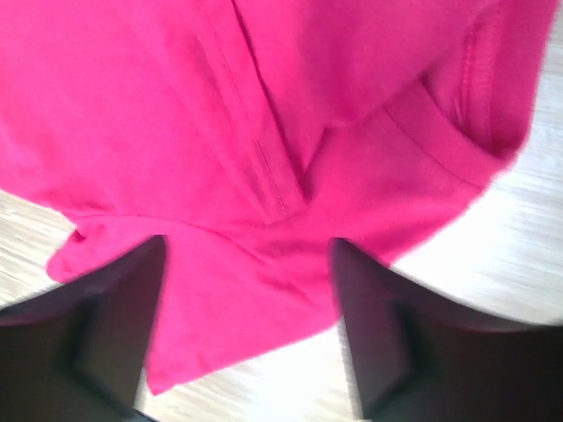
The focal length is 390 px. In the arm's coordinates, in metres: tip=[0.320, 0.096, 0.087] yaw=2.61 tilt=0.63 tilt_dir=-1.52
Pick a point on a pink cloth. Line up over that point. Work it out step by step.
Pink cloth: pixel (254, 111)
Going straight down, the gripper lands at: (292, 191)
Gap right in the picture ≈ -0.022 m
Gap up in the picture ≈ 0.040 m
Picture right, in the arm's axes = (cos(yaw), sin(yaw)) = (cos(2.61), sin(2.61)) = (-0.862, 0.507)
Picture up, in the arm's axes = (-sin(yaw), cos(yaw)) = (-0.507, -0.862)
Move = gap right × picture right + gap up × picture up = -0.022 × (-0.862, 0.507) + 0.040 × (-0.507, -0.862) = (-0.001, -0.046) m
New position = tip + move = (0.320, 0.096) + (-0.001, -0.046) = (0.319, 0.050) m
Distance to move = √((-0.001)² + (-0.046)²) = 0.046 m
Already lined up (within 0.02 m)? 0.046 ≥ 0.02, so no
